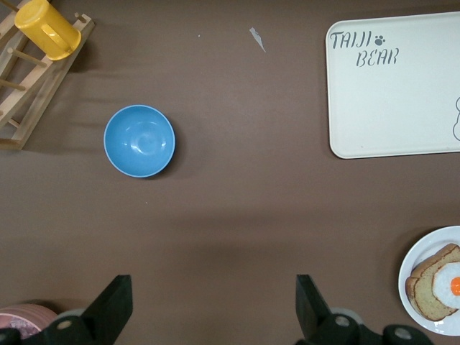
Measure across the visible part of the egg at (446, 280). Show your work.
True size ≈ 8.2 cm
Edges: (446, 264), (446, 305)
Size in the image = 305 - 264 = 41 px
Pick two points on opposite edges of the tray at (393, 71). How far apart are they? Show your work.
True size ≈ 26.7 cm
Edges: (392, 17), (397, 154)
Size in the image = √((397 - 392)² + (154 - 17)²) = 137 px
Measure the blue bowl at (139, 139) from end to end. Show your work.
True size ≈ 13.6 cm
Edges: (139, 105), (139, 177)
Size in the image = 177 - 105 = 72 px
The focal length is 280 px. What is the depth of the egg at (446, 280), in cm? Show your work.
Depth = focal length × true size / size in the image = 280 × 8.2 / 41 = 56.0 cm
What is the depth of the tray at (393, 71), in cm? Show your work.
Depth = focal length × true size / size in the image = 280 × 26.7 / 137 = 54.6 cm
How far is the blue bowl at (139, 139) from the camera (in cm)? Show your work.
Depth = focal length × true size / size in the image = 280 × 13.6 / 72 = 52.9 cm
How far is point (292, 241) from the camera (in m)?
0.573
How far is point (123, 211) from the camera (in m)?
0.579
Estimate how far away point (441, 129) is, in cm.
54.7
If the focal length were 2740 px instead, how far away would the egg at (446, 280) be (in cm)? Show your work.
Depth = focal length × true size / size in the image = 2740 × 8.2 / 41 = 548.0 cm
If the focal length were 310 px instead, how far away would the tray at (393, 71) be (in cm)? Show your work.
Depth = focal length × true size / size in the image = 310 × 26.7 / 137 = 60.4 cm
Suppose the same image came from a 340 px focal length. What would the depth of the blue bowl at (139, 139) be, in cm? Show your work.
Depth = focal length × true size / size in the image = 340 × 13.6 / 72 = 64.2 cm
